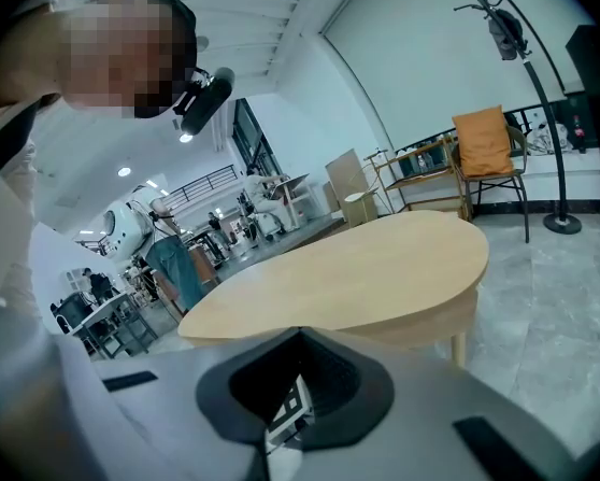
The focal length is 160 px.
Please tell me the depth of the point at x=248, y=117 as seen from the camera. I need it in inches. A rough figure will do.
155 in
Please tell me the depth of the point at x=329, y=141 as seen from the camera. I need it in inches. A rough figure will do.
79 in
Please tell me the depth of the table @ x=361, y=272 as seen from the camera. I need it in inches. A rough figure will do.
13 in
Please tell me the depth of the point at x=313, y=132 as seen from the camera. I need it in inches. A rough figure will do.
85 in
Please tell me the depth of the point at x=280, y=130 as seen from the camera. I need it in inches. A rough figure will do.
109 in
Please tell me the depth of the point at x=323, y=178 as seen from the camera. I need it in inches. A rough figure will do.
98 in
